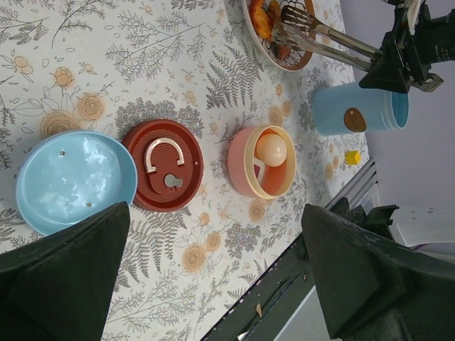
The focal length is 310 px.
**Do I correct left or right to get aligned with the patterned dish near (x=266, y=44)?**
Right

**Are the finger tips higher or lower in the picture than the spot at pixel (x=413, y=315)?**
Higher

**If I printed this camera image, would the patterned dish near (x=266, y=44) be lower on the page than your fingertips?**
No

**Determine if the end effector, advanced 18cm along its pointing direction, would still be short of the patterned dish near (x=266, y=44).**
Yes

